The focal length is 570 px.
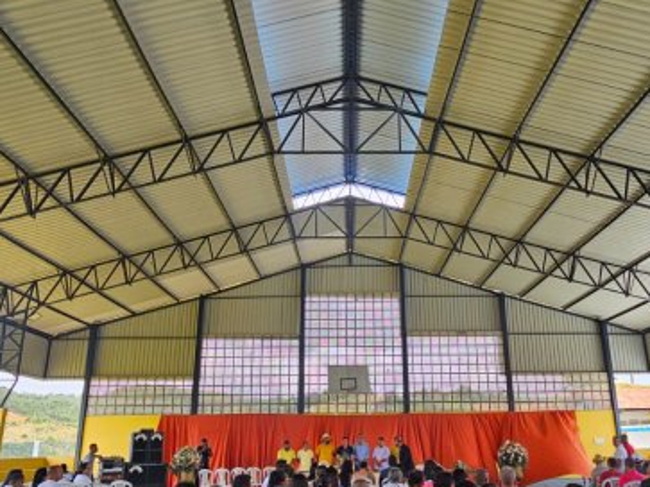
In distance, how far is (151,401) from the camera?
17.6 m

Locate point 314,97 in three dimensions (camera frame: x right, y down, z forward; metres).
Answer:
(-0.17, -2.89, 11.92)

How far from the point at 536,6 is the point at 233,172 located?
23.5ft

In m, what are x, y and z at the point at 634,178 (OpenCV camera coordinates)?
(5.90, -1.20, 10.67)

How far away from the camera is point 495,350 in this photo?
705 inches

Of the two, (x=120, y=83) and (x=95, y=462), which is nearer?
(x=120, y=83)

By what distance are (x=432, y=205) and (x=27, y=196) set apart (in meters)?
9.04

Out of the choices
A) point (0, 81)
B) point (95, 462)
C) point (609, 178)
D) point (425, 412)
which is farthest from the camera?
point (425, 412)

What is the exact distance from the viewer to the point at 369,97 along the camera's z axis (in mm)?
12015

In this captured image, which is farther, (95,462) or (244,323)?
(244,323)

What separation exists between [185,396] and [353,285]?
632cm

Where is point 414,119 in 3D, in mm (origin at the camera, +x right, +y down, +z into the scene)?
(1947, -2590, 12360)

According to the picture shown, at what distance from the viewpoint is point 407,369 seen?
1752 centimetres

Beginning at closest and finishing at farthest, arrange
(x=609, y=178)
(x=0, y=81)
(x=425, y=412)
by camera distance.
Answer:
(x=0, y=81)
(x=609, y=178)
(x=425, y=412)

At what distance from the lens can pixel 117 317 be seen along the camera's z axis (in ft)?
60.7

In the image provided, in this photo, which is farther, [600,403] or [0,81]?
[600,403]

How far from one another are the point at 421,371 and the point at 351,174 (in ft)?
21.4

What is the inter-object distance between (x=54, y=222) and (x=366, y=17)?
25.0 ft

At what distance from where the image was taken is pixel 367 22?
983 centimetres

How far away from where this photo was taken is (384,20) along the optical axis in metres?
9.64

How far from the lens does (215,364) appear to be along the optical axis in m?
18.0

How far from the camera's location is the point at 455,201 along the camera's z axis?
46.2ft

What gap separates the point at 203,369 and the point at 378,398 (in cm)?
557
